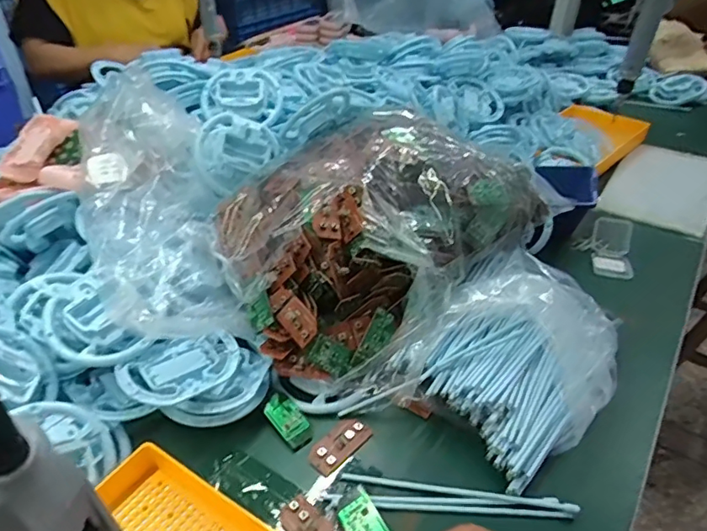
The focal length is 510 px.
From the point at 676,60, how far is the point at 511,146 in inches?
19.23

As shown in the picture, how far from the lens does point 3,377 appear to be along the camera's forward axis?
0.425 m

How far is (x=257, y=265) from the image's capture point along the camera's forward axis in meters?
0.536

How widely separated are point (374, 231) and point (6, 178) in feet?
1.442

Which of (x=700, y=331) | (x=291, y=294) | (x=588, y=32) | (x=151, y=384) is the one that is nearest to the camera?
(x=151, y=384)

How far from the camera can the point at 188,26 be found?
1.363m

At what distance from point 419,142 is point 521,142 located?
340mm

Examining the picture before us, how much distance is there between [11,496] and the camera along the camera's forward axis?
0.425 feet

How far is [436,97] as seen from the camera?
753mm

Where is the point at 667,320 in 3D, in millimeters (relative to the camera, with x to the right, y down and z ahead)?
(397, 70, 659)

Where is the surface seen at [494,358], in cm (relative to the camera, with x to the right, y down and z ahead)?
(13.6, 9.0, 49.7)

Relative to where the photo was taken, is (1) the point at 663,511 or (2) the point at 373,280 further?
(1) the point at 663,511

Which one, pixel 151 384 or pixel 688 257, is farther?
pixel 688 257

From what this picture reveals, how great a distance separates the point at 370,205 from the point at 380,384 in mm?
179

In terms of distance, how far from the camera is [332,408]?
0.482 metres

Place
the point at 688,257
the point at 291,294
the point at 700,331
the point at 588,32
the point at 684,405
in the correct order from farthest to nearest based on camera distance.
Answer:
the point at 684,405 > the point at 700,331 > the point at 588,32 > the point at 688,257 > the point at 291,294

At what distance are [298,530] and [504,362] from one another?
9.49 inches

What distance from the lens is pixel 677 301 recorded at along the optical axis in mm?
673

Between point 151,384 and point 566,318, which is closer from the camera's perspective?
point 151,384

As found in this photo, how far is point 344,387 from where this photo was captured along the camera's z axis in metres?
0.495

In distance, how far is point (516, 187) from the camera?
0.585m

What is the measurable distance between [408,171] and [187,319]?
0.277 metres

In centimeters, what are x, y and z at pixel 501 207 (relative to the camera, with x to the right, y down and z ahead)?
(16.0, -6.3, 56.4)
